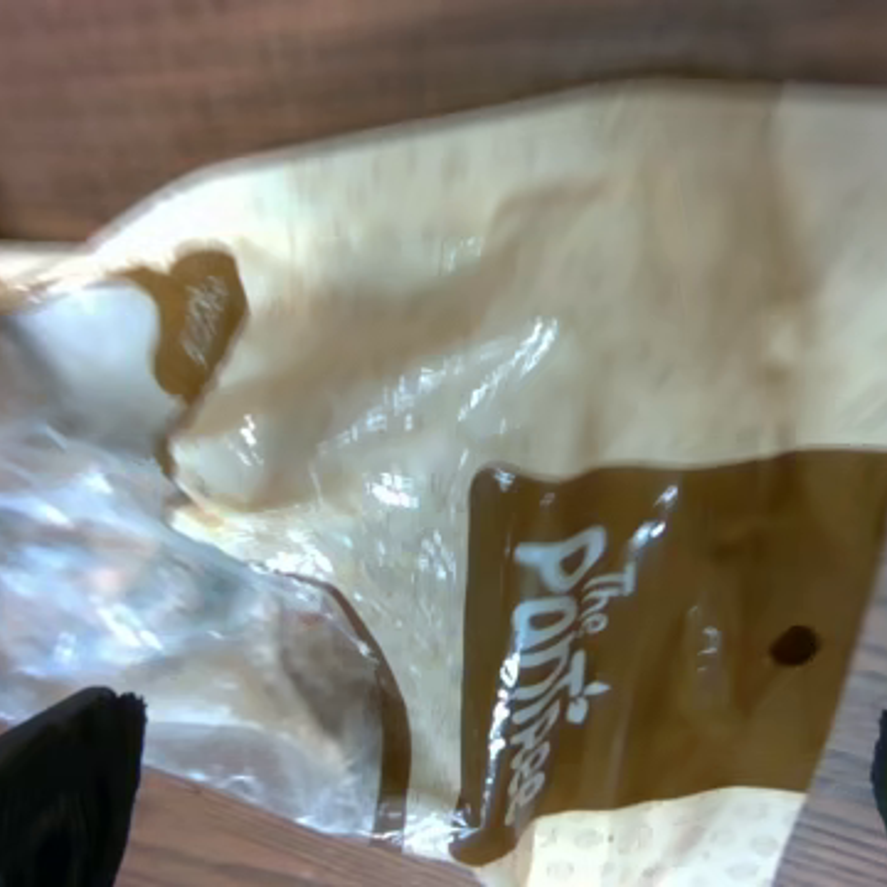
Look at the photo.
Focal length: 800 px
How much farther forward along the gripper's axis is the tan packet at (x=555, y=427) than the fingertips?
~2.2 cm
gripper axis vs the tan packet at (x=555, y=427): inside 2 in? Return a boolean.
true
